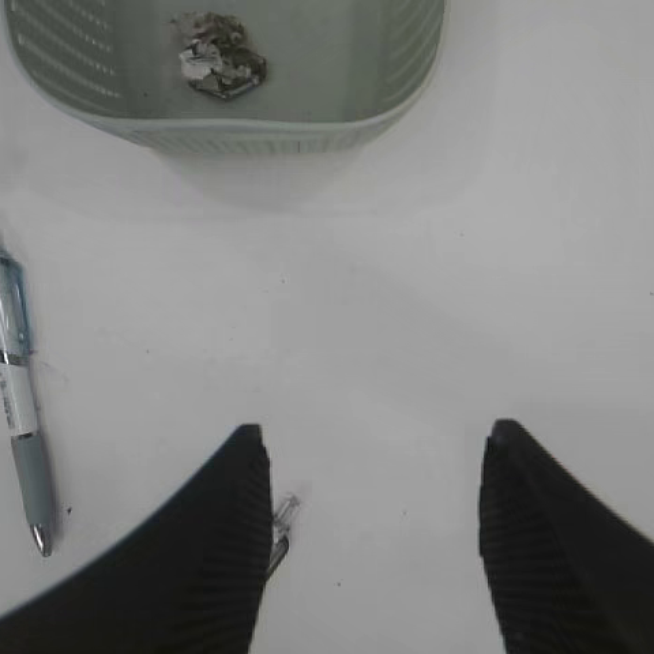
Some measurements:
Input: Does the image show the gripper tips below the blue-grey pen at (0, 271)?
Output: yes
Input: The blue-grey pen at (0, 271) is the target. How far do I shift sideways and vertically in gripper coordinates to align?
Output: left 0.164 metres, down 0.040 metres
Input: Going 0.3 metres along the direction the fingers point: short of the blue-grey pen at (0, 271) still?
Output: no
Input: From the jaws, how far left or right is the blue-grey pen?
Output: left 0.164 metres
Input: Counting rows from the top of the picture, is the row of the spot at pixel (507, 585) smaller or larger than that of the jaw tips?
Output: larger
